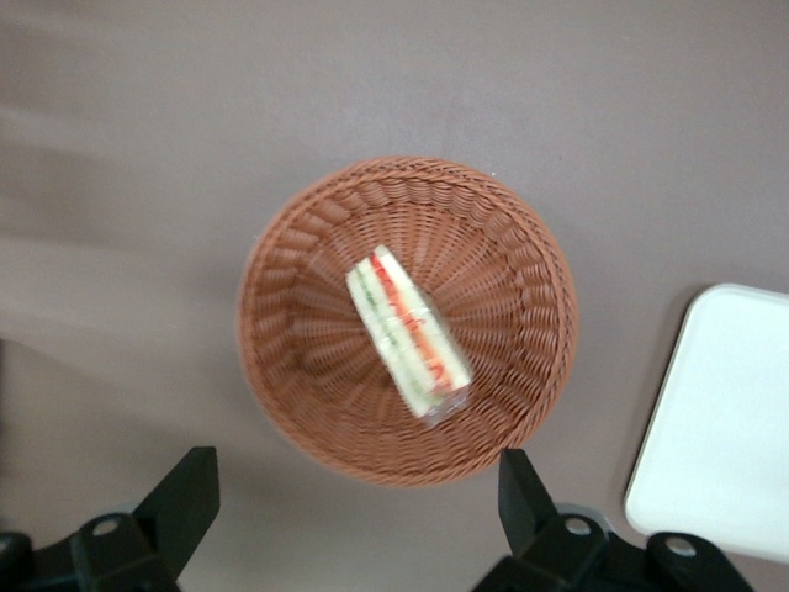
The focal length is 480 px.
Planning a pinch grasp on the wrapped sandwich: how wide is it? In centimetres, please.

about 5.5 centimeters

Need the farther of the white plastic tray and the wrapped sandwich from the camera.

the white plastic tray

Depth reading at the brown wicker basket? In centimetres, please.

about 44.4 centimeters

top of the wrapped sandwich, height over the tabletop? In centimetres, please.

about 13.1 centimeters

